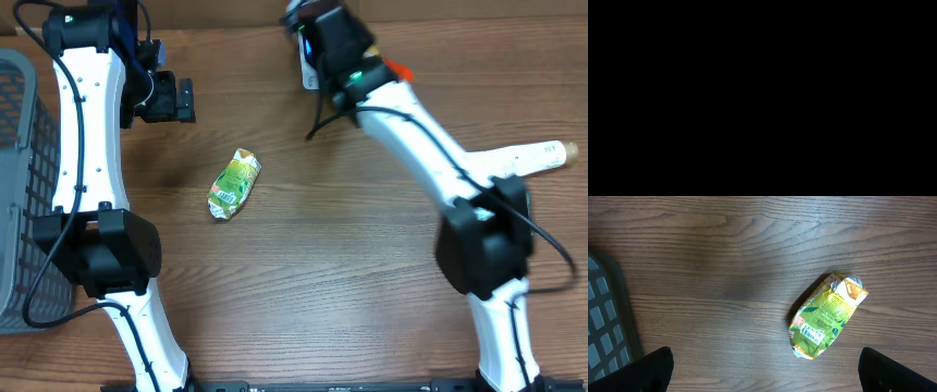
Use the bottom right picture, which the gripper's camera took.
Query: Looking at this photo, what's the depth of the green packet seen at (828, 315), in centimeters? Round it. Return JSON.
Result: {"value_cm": 24}
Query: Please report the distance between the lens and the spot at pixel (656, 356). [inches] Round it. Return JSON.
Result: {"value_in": 3}
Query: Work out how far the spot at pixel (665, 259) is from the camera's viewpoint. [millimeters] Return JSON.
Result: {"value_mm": 264}
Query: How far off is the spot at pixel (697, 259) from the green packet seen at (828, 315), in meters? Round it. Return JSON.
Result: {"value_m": 0.21}
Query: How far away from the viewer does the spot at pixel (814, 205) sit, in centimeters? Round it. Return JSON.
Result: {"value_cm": 24}
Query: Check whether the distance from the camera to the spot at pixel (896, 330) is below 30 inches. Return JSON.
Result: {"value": true}
